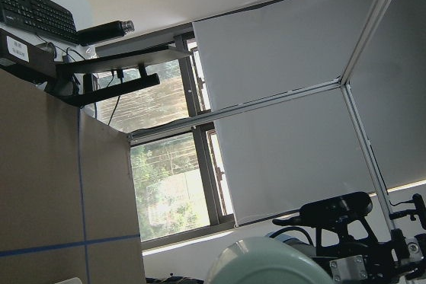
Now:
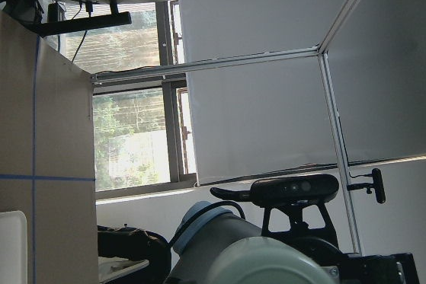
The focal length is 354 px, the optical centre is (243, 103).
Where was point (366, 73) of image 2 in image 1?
[392, 92]
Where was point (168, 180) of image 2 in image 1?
[207, 223]
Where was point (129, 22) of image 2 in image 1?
[158, 82]
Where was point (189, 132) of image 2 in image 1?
[223, 173]
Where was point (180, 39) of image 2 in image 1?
[203, 83]
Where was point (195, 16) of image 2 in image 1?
[215, 59]
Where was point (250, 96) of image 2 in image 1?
[278, 130]
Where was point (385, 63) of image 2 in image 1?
[410, 80]
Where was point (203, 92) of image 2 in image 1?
[231, 132]
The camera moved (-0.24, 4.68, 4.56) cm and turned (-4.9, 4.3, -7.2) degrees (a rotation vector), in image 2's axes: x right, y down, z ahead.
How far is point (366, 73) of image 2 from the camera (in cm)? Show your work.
Same point in image 1: (392, 92)
Lens distortion: small
Without the rotation = (392, 92) rotated by (4.9, -4.3, 7.2) degrees = (364, 79)
Shift in y = 79 − 73 = 6 px, too small to triangulate
Depth ≈ 270.0 cm
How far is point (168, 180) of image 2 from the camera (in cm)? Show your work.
Same point in image 1: (207, 223)
Lens distortion: small
Without the rotation = (207, 223) rotated by (4.9, -4.3, 7.2) degrees = (168, 184)
Shift in y = 184 − 180 = 4 px, too small to triangulate
Depth ≈ 261.2 cm
